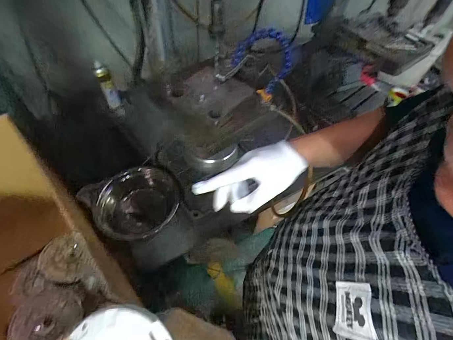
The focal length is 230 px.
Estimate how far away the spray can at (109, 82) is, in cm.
91.1
